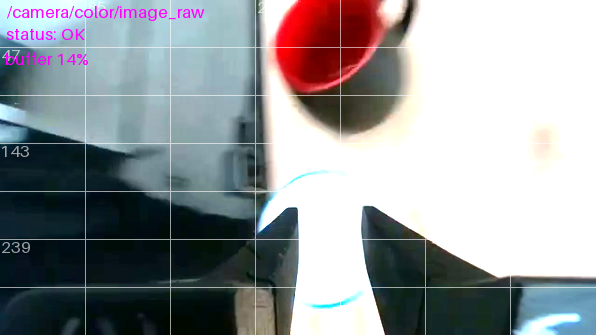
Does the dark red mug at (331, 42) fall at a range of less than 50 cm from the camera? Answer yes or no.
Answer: Yes
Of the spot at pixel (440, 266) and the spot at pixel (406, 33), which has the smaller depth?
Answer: spot at pixel (440, 266)
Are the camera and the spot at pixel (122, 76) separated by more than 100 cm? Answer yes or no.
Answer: Yes
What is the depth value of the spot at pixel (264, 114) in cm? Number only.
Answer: 36.7
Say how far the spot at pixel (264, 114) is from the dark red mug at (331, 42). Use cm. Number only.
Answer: 12.6
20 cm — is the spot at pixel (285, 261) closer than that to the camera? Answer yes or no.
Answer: Yes
